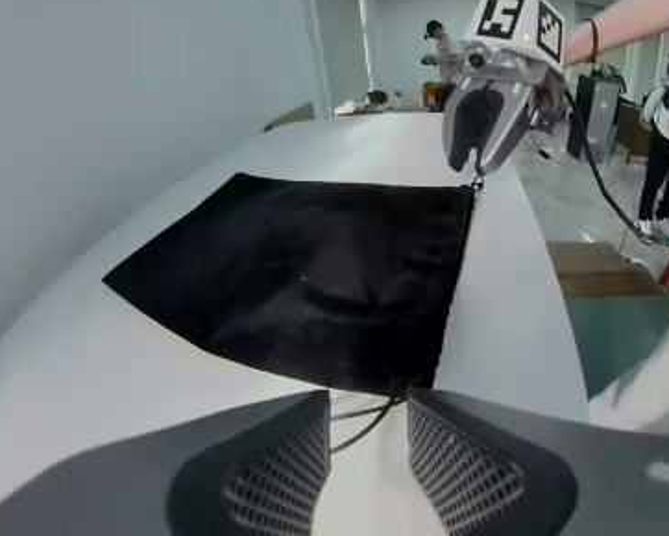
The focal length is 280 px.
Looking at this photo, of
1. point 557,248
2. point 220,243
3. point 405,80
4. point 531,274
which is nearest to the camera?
point 531,274

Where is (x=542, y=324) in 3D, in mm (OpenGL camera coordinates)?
(143, -42, -160)

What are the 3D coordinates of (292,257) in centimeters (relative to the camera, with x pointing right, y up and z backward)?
(-3.9, 0.9, -25.8)

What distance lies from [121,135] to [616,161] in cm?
479.2

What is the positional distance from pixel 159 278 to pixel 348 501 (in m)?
0.265

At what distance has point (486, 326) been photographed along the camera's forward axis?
0.171 meters

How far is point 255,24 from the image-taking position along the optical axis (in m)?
0.890

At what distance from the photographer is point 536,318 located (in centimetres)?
16.4

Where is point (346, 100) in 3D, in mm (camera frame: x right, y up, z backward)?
(109, 2058, -3073)

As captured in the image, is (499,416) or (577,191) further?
(577,191)

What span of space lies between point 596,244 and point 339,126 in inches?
76.10

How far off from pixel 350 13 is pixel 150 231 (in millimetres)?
4285

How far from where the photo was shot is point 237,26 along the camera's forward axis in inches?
31.35

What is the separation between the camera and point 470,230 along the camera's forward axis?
0.818 feet

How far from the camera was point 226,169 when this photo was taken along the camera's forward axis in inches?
20.61

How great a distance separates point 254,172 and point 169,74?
1.520ft

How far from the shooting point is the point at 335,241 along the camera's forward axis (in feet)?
0.880

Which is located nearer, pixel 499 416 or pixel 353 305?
pixel 499 416

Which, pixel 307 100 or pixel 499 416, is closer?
pixel 499 416

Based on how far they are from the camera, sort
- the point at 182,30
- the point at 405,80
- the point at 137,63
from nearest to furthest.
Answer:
the point at 137,63 → the point at 182,30 → the point at 405,80

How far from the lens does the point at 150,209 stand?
1.468 ft

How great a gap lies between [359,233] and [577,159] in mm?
3973

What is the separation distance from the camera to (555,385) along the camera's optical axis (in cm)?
12.9
